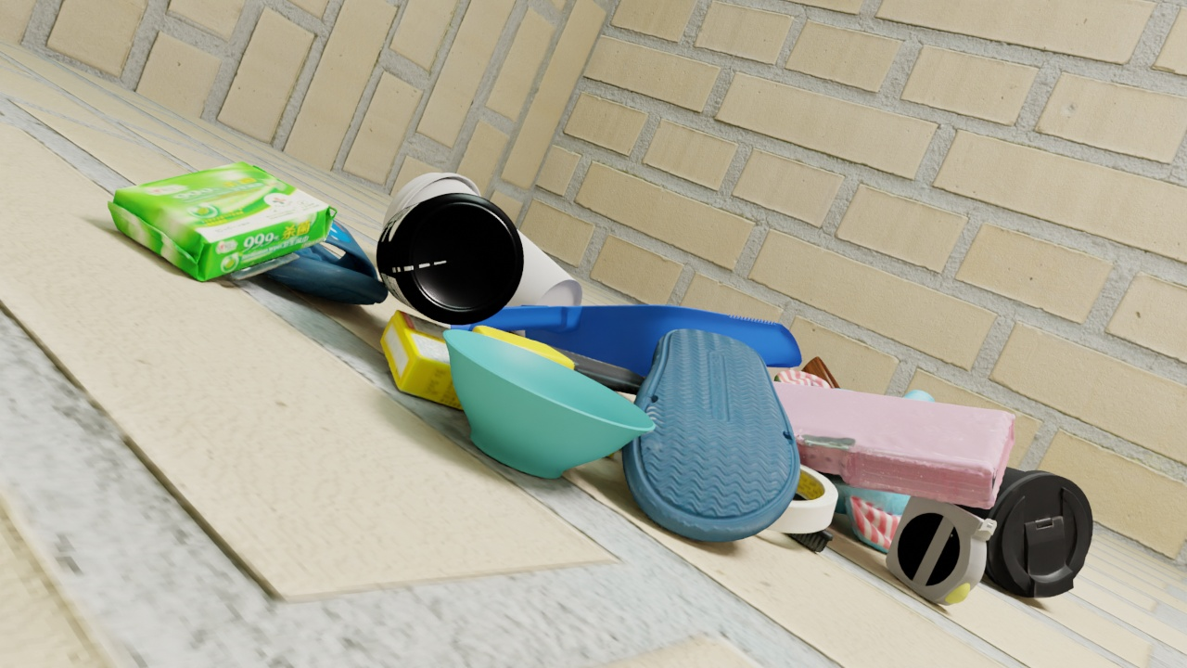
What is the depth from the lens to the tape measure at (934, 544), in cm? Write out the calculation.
Edge pixels: (958, 505), (922, 596)
Actual size across the line of sight: about 6.5 cm
Size in the image = sqrt((958 - 922)^2 + (596 - 505)^2) = 98 px
Focal length: about 850 px
Distance from the camera = focal length * actual size / size in the image = 850 * 6.5 / 98 = 56.4 cm
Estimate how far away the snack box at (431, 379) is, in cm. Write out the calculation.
Edge pixels: (387, 323), (574, 366)
Actual size across the line of sight: about 12.2 cm
Size in the image = sqrt((574 - 387)^2 + (366 - 323)^2) = 192 px
Distance from the camera = focal length * actual size / size in the image = 850 * 12.2 / 192 = 54.0 cm
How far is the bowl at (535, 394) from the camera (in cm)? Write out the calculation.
Edge pixels: (443, 334), (654, 426)
Actual size across the line of sight: about 12.2 cm
Size in the image = sqrt((654 - 443)^2 + (426 - 334)^2) = 230 px
Distance from the camera = focal length * actual size / size in the image = 850 * 12.2 / 230 = 45.1 cm
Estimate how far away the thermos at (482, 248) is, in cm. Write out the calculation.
Edge pixels: (422, 174), (559, 306)
Actual size across the line of sight: about 20.8 cm
Size in the image = sqrt((559 - 422)^2 + (306 - 174)^2) = 190 px
Distance from the camera = focal length * actual size / size in the image = 850 * 20.8 / 190 = 93.1 cm
